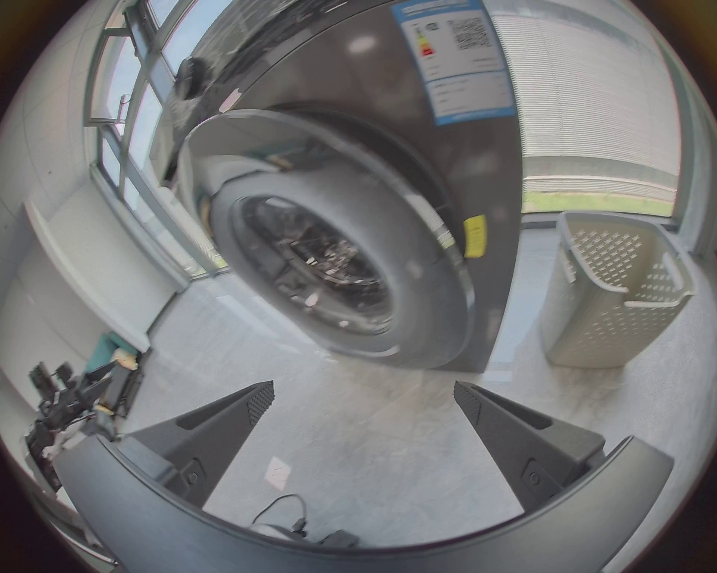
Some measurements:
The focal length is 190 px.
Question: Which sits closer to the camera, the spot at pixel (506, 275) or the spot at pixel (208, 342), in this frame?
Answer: spot at pixel (506, 275)

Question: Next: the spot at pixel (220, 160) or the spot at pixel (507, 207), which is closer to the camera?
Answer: spot at pixel (507, 207)

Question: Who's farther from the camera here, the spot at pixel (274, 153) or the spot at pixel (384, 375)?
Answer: spot at pixel (384, 375)

